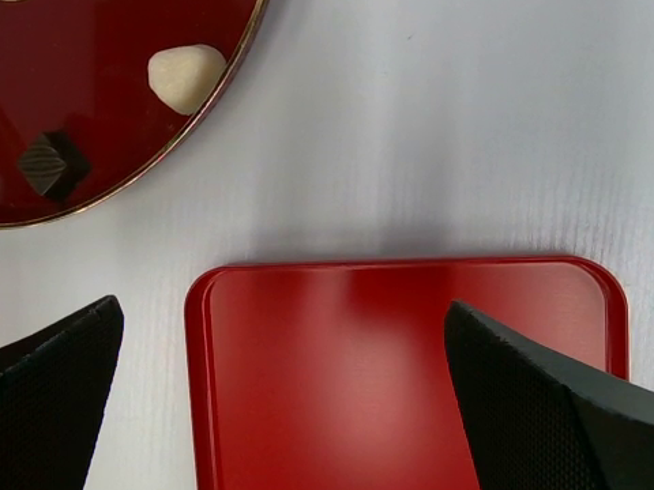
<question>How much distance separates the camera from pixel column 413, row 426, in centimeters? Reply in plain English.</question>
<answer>The distance from the camera to pixel column 413, row 426 is 24.0cm.</answer>
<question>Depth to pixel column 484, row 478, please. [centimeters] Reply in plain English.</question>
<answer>In camera coordinates, pixel column 484, row 478 has a depth of 12.4cm.</answer>
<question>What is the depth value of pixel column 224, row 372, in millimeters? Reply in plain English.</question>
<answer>Relative to the camera, pixel column 224, row 372 sits at a depth of 254mm.</answer>
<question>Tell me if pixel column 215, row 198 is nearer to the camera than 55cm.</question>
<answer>Yes.</answer>
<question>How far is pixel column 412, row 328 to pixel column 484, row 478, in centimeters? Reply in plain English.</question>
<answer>Measured in 3D, the distance from pixel column 412, row 328 to pixel column 484, row 478 is 11.4cm.</answer>
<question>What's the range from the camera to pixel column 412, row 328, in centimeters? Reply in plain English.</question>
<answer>The z-distance from the camera to pixel column 412, row 328 is 23.6cm.</answer>
